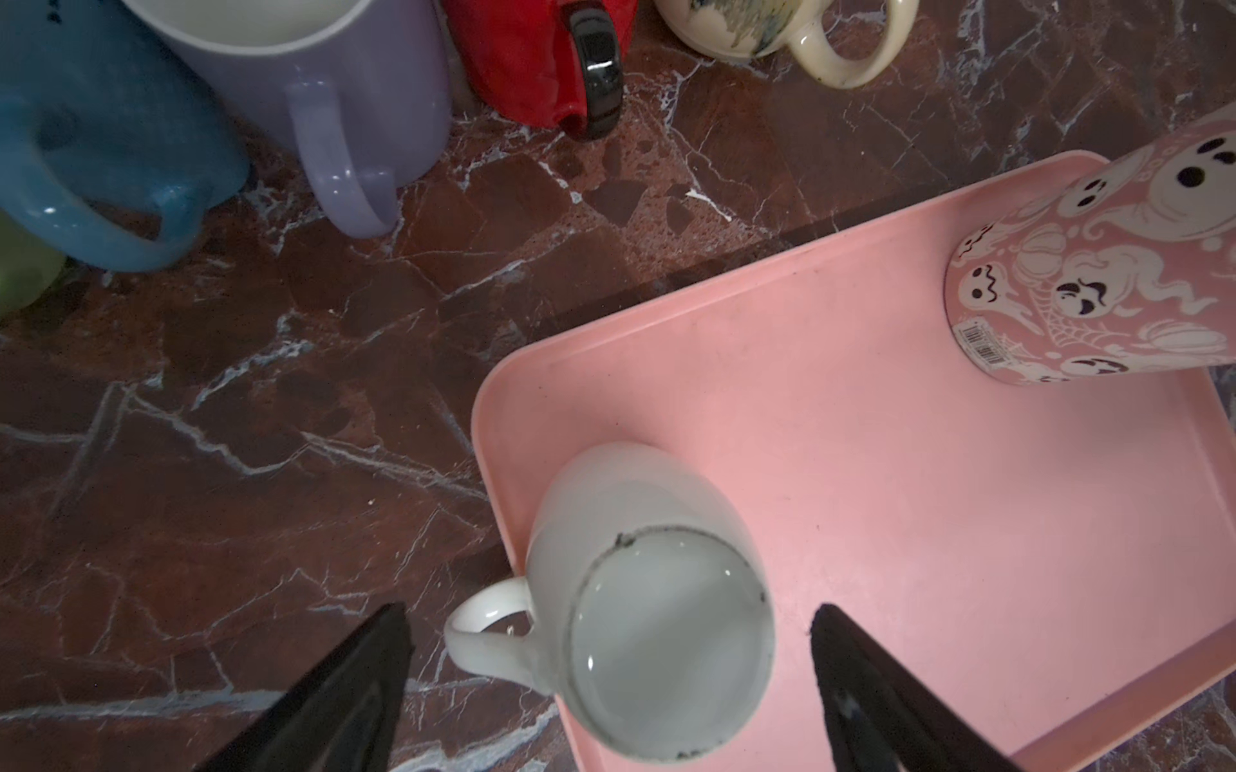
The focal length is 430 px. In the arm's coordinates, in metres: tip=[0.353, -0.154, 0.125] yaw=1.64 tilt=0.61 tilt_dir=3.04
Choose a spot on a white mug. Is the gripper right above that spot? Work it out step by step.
White mug: pixel (659, 602)
Where the gripper would land: (612, 618)
Error right in the picture: about 0.011 m
Error up in the picture: about 0.003 m
Picture right, in the arm's axes = (cos(yaw), sin(yaw)) = (cos(1.64), sin(1.64)) = (-0.069, 0.998)
Picture up, in the arm's axes = (-sin(yaw), cos(yaw)) = (-0.998, -0.069)
Move = error right * picture right + error up * picture up = 0.011 * (-0.069, 0.998) + 0.003 * (-0.998, -0.069) = (-0.004, 0.011) m
Target = tip + move = (0.353, -0.154) + (-0.004, 0.011) = (0.349, -0.143) m
Length of the move = sqrt((-0.004)^2 + 0.011^2) = 0.012 m
Lined up (within 0.02 m)? 0.012 < 0.02, so yes
